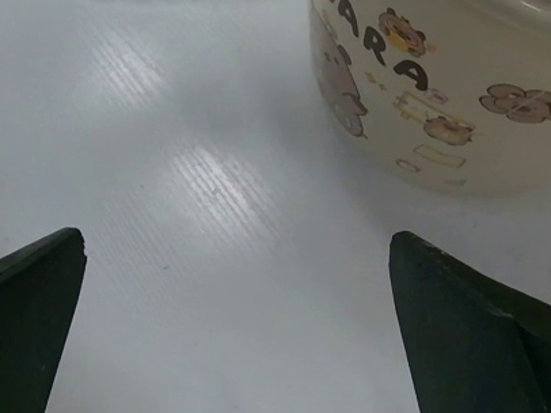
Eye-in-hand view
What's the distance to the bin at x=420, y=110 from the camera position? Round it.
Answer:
24 centimetres.
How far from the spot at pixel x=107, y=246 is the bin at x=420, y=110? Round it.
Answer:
23 centimetres or so.
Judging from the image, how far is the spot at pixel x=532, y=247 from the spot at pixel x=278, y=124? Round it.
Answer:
Straight line: 19 centimetres.
